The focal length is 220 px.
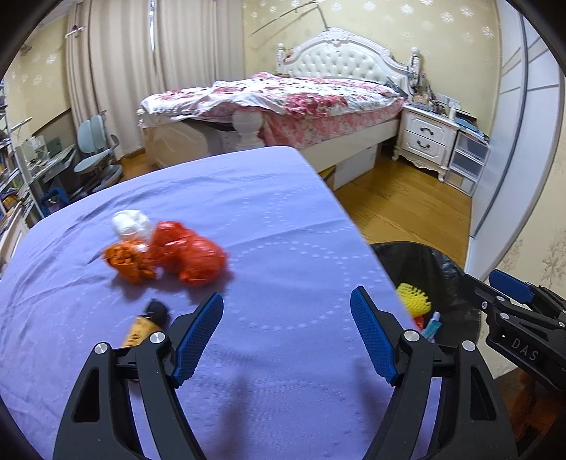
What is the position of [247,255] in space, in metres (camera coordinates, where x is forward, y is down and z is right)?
(0.203, 0.017, -0.035)

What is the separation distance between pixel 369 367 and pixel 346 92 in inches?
52.84

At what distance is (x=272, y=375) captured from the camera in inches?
4.91

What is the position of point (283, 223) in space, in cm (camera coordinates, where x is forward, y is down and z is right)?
(23.4, -1.6, -0.1)

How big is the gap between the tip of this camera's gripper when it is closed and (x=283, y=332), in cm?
3.8

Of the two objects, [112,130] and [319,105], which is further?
[112,130]

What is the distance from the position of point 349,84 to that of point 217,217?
181.9 centimetres

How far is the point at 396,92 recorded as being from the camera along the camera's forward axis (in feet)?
4.551

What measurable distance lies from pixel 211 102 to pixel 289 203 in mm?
688

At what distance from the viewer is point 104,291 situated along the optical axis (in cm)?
17.0

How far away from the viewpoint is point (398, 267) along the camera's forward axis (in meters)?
0.383

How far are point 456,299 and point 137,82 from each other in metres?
3.161

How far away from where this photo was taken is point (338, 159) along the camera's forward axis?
1.131 meters

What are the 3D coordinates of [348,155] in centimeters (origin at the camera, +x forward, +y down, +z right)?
(120.0, -49.3, 38.7)

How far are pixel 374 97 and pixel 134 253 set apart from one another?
5.071 ft

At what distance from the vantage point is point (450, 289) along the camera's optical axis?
1.053ft

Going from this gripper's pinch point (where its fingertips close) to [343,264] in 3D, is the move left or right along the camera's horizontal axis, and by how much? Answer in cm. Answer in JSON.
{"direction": "right", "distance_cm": 5.3}

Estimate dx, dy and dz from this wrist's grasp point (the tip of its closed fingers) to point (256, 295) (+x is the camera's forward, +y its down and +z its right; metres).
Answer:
(0.042, 0.012, -0.022)

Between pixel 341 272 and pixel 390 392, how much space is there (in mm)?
109

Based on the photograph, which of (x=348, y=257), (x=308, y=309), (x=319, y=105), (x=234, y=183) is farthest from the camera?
(x=319, y=105)

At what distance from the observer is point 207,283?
181 mm

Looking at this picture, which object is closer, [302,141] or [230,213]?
[230,213]

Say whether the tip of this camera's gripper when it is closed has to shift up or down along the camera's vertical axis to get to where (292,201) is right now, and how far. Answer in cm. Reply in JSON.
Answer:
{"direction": "up", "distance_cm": 8.0}

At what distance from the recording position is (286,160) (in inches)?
13.63

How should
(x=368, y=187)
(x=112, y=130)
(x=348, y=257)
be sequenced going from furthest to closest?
1. (x=112, y=130)
2. (x=368, y=187)
3. (x=348, y=257)

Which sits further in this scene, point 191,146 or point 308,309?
point 191,146

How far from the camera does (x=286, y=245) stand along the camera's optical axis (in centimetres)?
21.0
